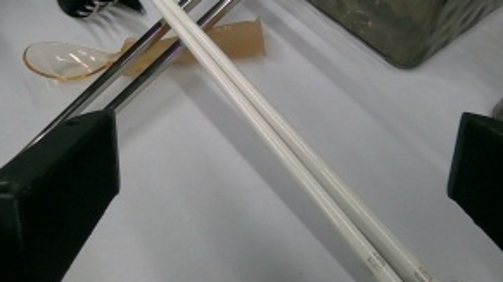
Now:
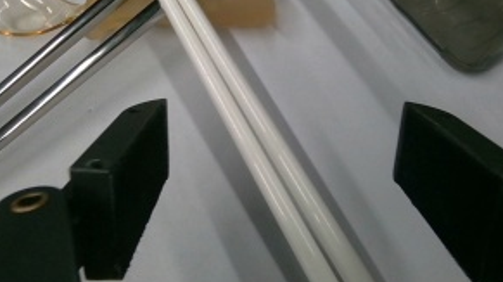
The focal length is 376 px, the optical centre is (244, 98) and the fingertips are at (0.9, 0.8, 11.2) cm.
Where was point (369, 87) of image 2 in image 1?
[339, 87]
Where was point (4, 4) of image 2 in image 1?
[57, 58]
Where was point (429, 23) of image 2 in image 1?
[373, 39]
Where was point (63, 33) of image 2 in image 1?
[106, 73]
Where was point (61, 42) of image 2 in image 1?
[105, 79]
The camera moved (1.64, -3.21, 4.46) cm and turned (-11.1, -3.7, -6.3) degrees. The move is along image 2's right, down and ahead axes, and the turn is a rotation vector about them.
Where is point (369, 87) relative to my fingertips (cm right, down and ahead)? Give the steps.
Match in image 1: (339, 87)
Lens distortion: small
Corrected for the turn = (339, 87) rotated by (11.1, 3.7, 6.3) degrees = (373, 24)
Shift in y = 24 - 87 = -63 px
Pixels from centre = 24 - 98 = -74 px
Depth = (focal length * move down - pixels from centre * move ahead) / shift = (376 * (-3.21) - (-74) * 4.46) / (-63) = (-1206.96 - (-330.04)) / (-63) = -876.92 / (-63) = 13.9 cm
Right of the camera = (x - centre x) * depth / focal length = (369 - 244) * 13.9 / 376 = 4.6 cm
Down from the camera = (y - centre y) * depth / focal length = (87 - 98) * 13.9 / 376 = -0.4 cm
From the fingertips = (right, down, depth) - fingertips = (4.6, -0.4, 13.9) - (0.9, 0.8, 11.2) = (3.7, -1.2, 2.7) cm
Between the fingers? no
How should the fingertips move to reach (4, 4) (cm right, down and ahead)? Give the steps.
Match in image 1: (57, 58)
Lens distortion: small
Corrected for the turn = (57, 58) rotated by (11.1, 3.7, 6.3) degrees = (88, -35)
Shift in x = 88 - 4 = 84 px
Pixels from centre = 88 - 244 = -156 px
Depth = (focal length * move right - pixels from centre * move ahead) / shift = (376 * 1.64 - (-156) * 4.46) / 84 = (616.64 - (-695.76)) / 84 = 1312.4 / 84 = 15.6 cm
Right of the camera = (x - centre x) * depth / focal length = (4 - 244) * 15.6 / 376 = -10.0 cm
Down from the camera = (y - centre y) * depth / focal length = (4 - 98) * 15.6 / 376 = -3.9 cm
From the fingertips = (right, down, depth) - fingertips = (-10.0, -3.9, 15.6) - (0.9, 0.8, 11.2) = (-10.9, -4.7, 4.4) cm
Between the fingers? no
